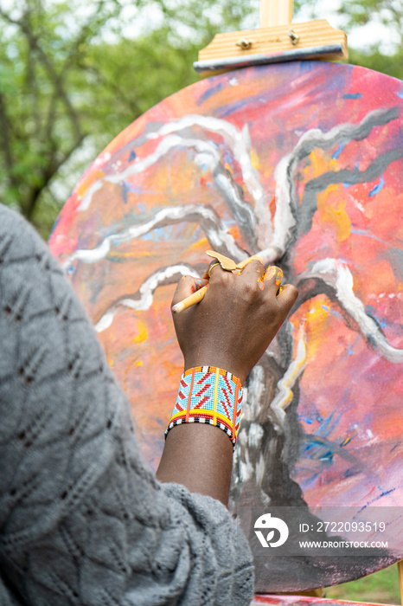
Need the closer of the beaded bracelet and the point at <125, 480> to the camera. The point at <125, 480>.
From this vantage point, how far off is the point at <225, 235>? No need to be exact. 1216 mm.
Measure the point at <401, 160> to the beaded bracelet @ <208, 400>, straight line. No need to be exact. 484 mm.
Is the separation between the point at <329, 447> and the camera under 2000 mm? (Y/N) Y.
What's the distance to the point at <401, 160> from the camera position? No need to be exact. 1126 mm.
